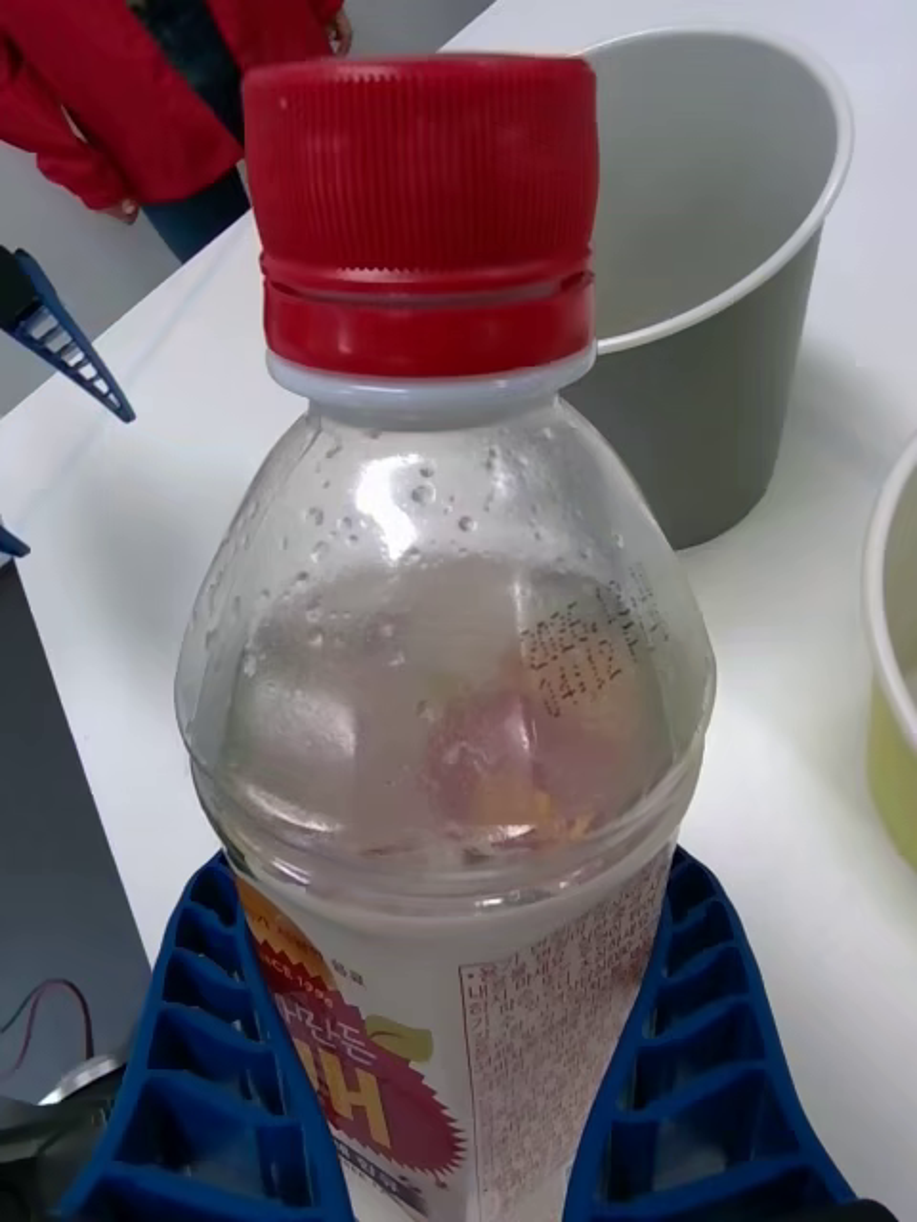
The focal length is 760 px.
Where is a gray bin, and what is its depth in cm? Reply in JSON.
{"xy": [736, 344], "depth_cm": 31.6}
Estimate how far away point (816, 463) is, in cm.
49.1
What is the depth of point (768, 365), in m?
0.349
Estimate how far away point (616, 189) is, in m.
0.438
